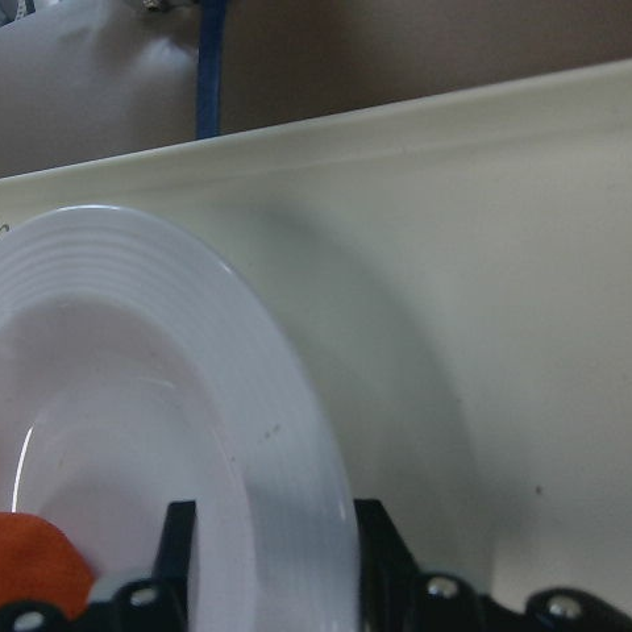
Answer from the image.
Operator: lateral offset of the plate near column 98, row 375 from the gripper fingers, in inches?
Robot: That's 2.3 in to the left.
Operator: Looking through the gripper camera, what's the vertical distance between the gripper's aim line and the plate, in inches?
Robot: It's 1.1 in up.
Operator: What is the remaining forward travel for the fingers to reach the plate, in inches?
Robot: The plate: 2.6 in.
